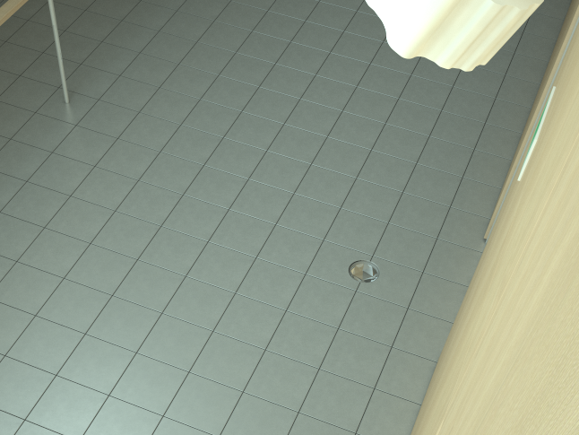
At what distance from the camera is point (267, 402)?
13.1 feet

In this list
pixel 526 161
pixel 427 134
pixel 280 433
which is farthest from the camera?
pixel 427 134

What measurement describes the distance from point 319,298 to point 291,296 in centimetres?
16

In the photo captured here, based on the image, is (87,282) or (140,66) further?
(140,66)

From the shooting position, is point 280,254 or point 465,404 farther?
point 280,254

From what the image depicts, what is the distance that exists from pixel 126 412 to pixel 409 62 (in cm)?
379

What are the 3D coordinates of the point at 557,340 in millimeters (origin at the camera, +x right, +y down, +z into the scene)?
(197, 89, 576)

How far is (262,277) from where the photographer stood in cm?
470

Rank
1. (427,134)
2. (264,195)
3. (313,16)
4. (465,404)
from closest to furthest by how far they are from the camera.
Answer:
(465,404) → (264,195) → (427,134) → (313,16)

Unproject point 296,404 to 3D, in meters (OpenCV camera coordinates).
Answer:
(0.05, 0.96, 4.01)

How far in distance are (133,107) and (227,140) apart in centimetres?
74

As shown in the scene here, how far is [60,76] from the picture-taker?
6035 millimetres

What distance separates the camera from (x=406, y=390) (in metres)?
4.15

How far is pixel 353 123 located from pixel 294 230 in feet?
3.91

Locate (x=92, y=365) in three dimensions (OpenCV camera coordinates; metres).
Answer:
(-1.07, 0.77, 4.09)

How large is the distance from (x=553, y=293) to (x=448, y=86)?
5772mm

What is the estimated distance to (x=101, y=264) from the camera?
467cm

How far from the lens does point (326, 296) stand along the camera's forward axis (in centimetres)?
462

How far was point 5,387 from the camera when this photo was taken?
12.9ft

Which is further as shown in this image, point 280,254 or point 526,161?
point 280,254

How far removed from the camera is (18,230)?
4822 mm

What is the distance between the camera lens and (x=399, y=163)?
5.60 metres

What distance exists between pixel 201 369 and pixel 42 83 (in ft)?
9.30
